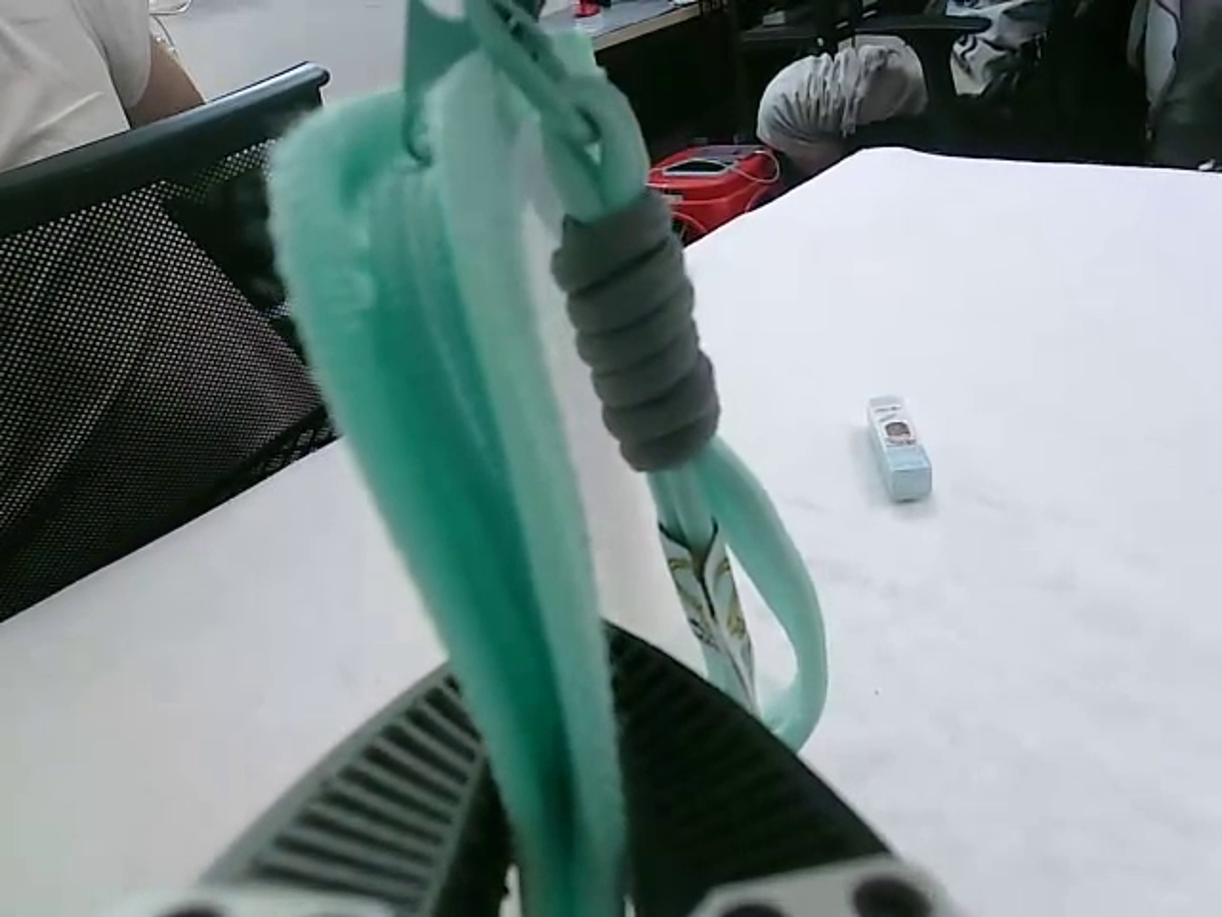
What does the grey wrap at 617,266 measure across, in metres?
0.015 m
which is deeper the grey wrap at 617,266 or the small eraser at 905,467
A. the small eraser
B. the grey wrap
A.
Please estimate how far the grey wrap at 617,266 lies from the small eraser at 905,467.
A. 0.229 m
B. 0.480 m
A.
